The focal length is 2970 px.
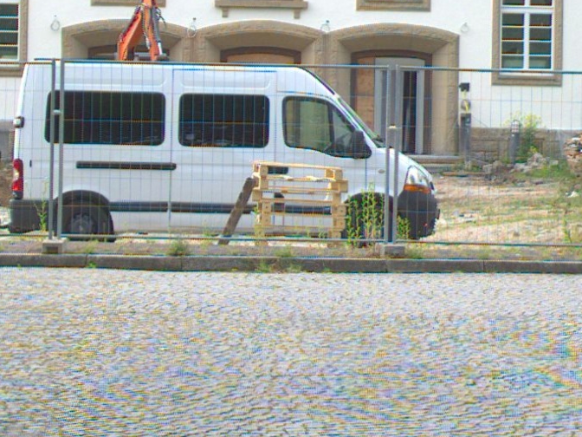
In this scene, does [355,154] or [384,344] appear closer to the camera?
[384,344]

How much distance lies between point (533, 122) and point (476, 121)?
1.24 m

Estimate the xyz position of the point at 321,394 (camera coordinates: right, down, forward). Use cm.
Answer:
(16, 91, 1553)

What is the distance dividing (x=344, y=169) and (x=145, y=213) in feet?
13.2

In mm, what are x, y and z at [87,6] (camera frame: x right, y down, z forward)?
(-4470, -4605, 64965)

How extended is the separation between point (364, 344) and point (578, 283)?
682cm

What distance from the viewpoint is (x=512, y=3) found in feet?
213

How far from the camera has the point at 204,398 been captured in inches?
605

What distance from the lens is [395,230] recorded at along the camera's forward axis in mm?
31215

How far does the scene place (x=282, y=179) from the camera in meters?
33.5

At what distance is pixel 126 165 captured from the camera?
36614 mm

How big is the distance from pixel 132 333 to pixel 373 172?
14049 millimetres

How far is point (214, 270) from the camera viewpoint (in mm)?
26123

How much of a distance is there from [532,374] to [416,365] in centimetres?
69

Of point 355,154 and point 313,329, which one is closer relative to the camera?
point 313,329

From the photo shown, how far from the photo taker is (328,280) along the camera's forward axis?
25.6 metres

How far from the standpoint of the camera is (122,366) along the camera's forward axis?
1696cm

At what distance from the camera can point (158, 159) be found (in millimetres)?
36604

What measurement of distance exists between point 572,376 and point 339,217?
16.5 meters

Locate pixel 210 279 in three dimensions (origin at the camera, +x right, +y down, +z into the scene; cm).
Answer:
(-66, 50, 2474)
